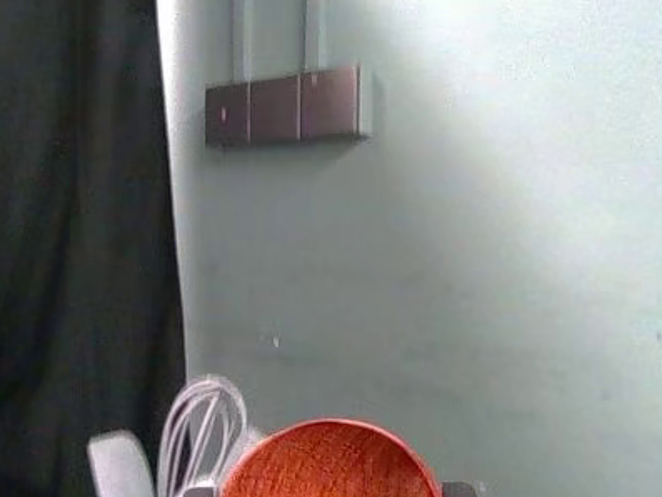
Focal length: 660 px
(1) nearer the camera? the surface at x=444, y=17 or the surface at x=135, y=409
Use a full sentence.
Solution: The surface at x=444, y=17 and the surface at x=135, y=409 differ in depth, and the closer of them is the surface at x=444, y=17.
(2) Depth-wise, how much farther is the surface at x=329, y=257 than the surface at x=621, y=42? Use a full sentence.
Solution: The difference in camera distance, the surface at x=329, y=257 minus the surface at x=621, y=42, is 198 millimeters.
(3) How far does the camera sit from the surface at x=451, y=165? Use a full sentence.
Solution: The camera sees the surface at x=451, y=165 at a depth of 811 millimeters.
